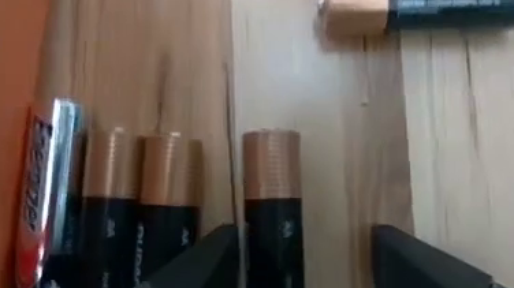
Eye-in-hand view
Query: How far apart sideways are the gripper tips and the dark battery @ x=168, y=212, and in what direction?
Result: Just about 0.033 metres left.
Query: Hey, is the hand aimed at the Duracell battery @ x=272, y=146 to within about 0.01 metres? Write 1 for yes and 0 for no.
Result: 0
